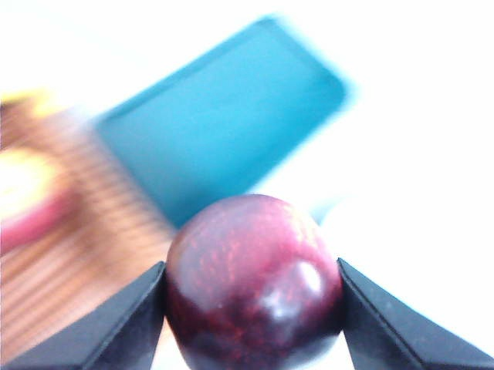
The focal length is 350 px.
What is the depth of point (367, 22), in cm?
46.2
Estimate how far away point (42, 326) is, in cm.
28.4
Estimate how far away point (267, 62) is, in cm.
41.6
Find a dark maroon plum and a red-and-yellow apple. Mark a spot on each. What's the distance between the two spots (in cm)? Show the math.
Dark maroon plum: at (255, 293), depth ≈ 9.1 cm
Red-and-yellow apple: at (36, 190), depth ≈ 27.3 cm
Difference across the image ≈ 16.9 cm
Depth difference = 27.3 − 9.1 = 18.2 cm
Distance = √(difference across the image² + depth difference²) = √(16.9² + 18.2²) = 24.8 cm
